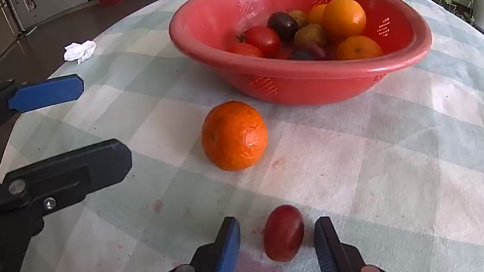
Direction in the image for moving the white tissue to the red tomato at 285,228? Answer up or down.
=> down
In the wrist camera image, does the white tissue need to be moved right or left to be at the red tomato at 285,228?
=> right
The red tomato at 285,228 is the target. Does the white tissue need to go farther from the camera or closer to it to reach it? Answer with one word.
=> closer
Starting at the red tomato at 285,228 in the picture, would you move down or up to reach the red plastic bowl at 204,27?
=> up
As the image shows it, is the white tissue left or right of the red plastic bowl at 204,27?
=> left
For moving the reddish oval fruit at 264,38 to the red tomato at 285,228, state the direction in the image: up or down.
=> down
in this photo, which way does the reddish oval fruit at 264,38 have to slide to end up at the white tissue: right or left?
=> left
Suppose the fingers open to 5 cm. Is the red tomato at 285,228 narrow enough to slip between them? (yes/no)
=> yes
